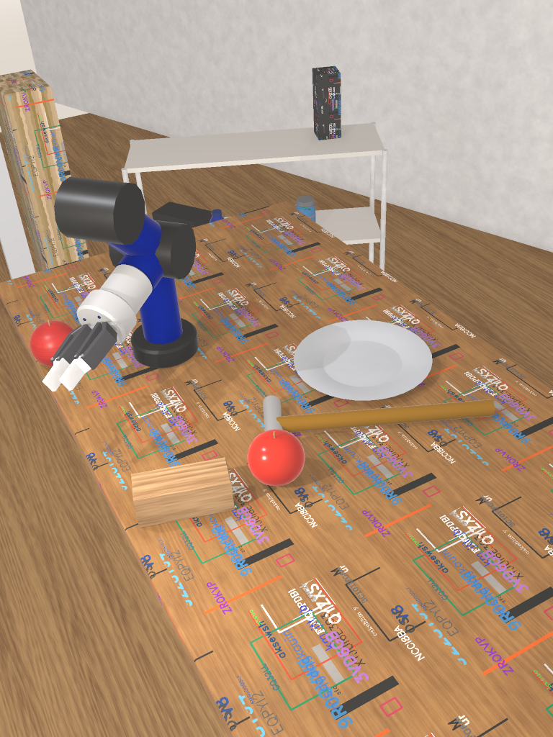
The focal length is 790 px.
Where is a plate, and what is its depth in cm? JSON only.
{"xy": [363, 360], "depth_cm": 130.1}
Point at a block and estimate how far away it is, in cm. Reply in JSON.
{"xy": [182, 492], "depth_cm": 101.4}
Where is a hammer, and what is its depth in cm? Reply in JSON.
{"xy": [372, 415], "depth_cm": 115.6}
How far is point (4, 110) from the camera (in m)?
2.522
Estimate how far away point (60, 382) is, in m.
1.095
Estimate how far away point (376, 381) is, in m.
1.252
